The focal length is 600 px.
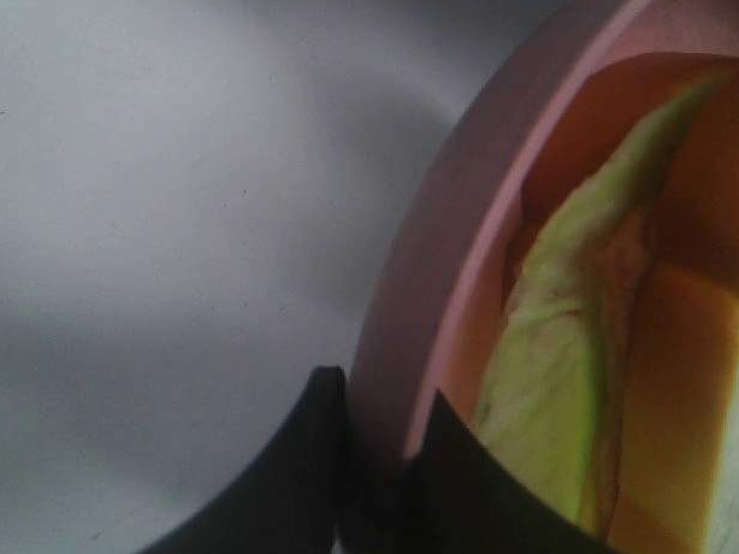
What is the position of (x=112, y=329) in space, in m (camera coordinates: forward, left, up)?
(0.226, 0.096, -0.019)

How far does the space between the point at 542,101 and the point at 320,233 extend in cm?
19.0

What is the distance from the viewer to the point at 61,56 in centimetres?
18.9

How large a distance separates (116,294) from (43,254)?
2.9 cm

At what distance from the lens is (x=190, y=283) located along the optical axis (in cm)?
23.8

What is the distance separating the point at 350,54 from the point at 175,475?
0.193 meters

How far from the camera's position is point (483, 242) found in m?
0.079

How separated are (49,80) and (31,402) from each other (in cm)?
11.2

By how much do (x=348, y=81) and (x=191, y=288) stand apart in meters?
0.107

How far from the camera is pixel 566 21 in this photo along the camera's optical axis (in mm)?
91

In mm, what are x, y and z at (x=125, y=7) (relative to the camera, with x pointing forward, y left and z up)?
(194, 80, 88)

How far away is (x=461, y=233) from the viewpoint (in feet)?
0.267

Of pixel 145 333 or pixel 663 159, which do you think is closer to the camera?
pixel 663 159

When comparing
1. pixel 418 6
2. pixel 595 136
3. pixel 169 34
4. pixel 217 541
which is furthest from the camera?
pixel 418 6

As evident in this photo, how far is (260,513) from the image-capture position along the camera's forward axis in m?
0.070

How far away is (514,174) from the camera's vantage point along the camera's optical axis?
0.080 m

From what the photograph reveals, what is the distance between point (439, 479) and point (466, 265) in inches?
1.09

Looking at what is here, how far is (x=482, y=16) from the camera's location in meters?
0.280

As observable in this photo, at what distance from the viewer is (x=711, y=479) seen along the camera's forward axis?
11.2 cm

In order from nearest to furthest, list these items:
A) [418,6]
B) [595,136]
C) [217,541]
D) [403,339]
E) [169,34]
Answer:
[217,541]
[403,339]
[595,136]
[169,34]
[418,6]

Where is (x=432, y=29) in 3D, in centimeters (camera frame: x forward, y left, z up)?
(26.7, -2.8, 11.1)

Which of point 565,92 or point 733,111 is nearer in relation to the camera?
point 565,92

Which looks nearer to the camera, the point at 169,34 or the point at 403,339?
the point at 403,339
